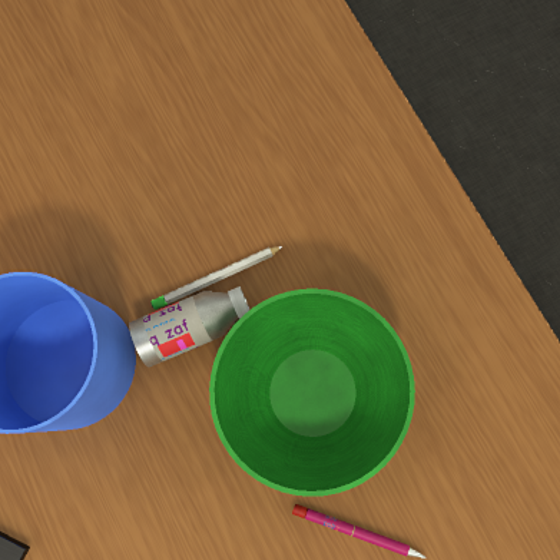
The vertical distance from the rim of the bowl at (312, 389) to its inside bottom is 8 centimetres.
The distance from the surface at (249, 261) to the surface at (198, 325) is 9 centimetres.
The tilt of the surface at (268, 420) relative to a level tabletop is 56°.
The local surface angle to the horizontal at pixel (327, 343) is 56°.
